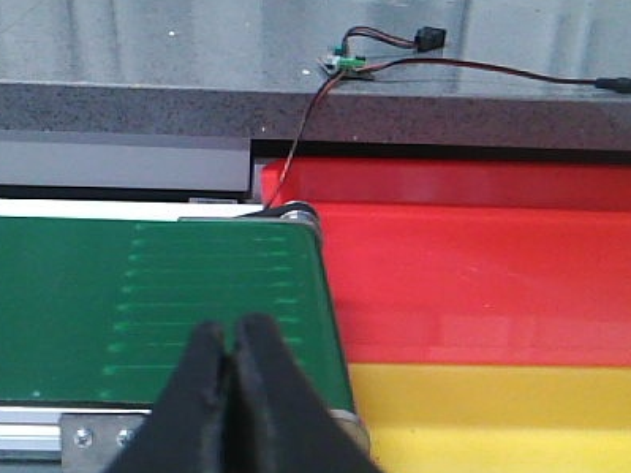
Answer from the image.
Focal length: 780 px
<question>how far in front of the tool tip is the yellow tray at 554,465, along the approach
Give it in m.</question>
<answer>0.19 metres or so.</answer>
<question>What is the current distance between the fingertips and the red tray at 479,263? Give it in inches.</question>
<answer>About 17 inches.</answer>
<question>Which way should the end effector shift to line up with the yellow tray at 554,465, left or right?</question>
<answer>Right, as far as I can tell.</answer>
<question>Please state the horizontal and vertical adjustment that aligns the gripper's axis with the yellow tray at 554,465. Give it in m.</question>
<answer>It's 0.15 metres to the right and 0.18 metres down in the gripper's frame.</answer>
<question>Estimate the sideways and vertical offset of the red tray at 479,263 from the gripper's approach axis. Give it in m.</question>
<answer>To center the red tray at 479,263 on the tool axis, the gripper moves 0.17 metres to the right and 0.17 metres down.</answer>
